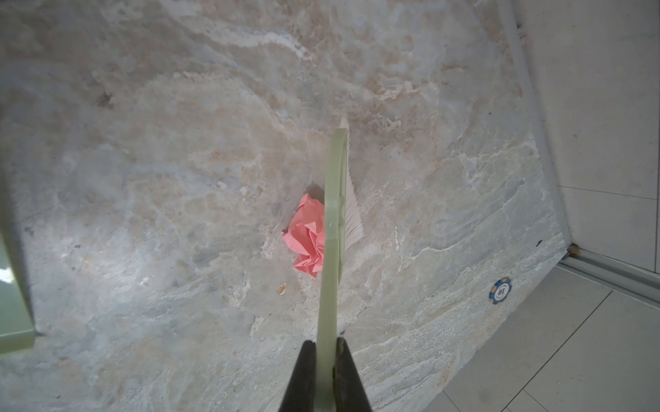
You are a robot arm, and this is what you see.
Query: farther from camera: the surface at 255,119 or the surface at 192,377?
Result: surface at 192,377
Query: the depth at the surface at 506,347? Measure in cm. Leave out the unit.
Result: 40.7
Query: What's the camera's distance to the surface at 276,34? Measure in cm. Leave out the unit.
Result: 15.7
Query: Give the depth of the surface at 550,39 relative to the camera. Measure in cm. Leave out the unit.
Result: 22.6
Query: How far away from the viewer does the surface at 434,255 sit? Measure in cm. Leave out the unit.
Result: 27.2
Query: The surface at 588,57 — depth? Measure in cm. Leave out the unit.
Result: 21.7
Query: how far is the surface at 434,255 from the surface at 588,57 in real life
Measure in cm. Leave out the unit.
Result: 22.1
